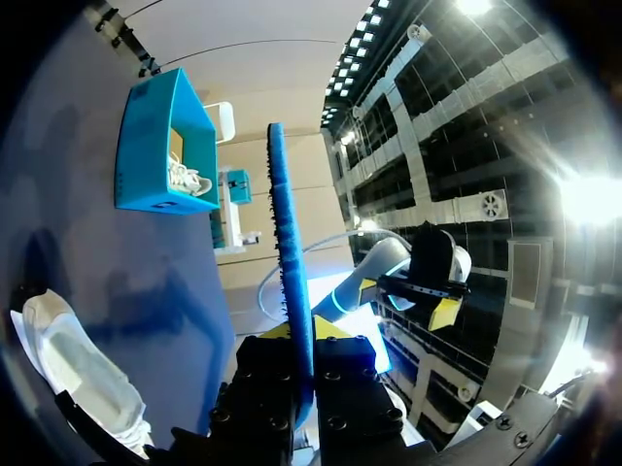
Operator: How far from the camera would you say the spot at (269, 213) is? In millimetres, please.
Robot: approximately 2358 mm
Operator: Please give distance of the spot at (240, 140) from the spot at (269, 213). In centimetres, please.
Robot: approximately 120.3 cm
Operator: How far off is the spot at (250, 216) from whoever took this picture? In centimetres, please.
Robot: approximately 231.5 cm
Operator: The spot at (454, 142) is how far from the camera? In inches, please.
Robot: approximately 125.0 in
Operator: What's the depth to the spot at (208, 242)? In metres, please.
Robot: approximately 0.871 m
